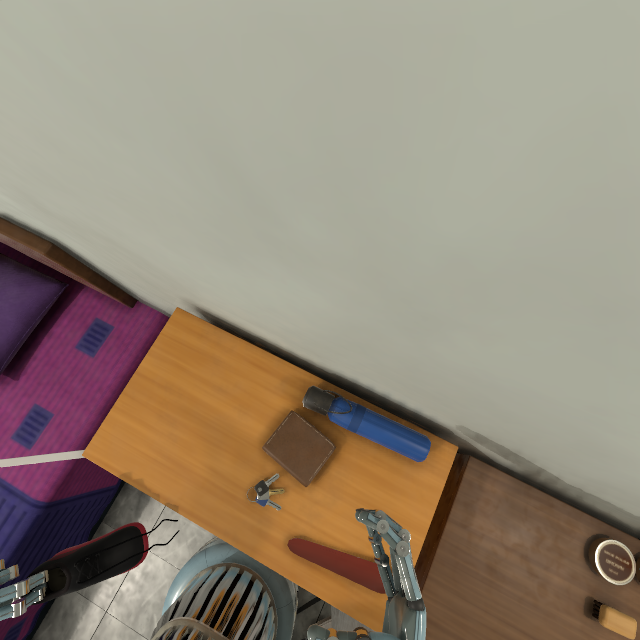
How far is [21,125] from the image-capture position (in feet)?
0.944

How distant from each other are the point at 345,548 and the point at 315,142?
0.684m

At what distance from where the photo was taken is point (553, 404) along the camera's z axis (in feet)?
0.964

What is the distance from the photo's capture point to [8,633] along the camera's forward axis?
123.8cm

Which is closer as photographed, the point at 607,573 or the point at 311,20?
the point at 311,20

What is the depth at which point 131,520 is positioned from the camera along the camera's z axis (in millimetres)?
1530

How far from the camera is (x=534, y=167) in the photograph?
112mm

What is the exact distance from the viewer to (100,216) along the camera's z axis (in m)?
0.442

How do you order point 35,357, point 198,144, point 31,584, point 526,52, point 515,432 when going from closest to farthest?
point 526,52 → point 198,144 → point 515,432 → point 31,584 → point 35,357

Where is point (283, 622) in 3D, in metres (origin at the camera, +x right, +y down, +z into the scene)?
(-0.125, 1.037, 1.217)

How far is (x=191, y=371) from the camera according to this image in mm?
729

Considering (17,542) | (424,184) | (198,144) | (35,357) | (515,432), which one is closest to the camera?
(424,184)

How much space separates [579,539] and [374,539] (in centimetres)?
54.1

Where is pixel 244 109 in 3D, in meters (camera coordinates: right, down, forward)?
(-0.032, -0.089, 0.150)

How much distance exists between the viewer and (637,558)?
0.717 meters

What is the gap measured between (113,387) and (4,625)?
0.876m

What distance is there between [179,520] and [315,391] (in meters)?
1.273

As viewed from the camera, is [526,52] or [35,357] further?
[35,357]

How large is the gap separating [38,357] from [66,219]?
0.923 meters

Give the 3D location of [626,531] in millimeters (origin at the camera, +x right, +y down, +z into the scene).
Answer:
(698, 481, 807)

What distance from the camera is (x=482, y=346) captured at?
0.255 metres

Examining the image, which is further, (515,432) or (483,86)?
(515,432)

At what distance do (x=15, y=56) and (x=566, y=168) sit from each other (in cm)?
27.9
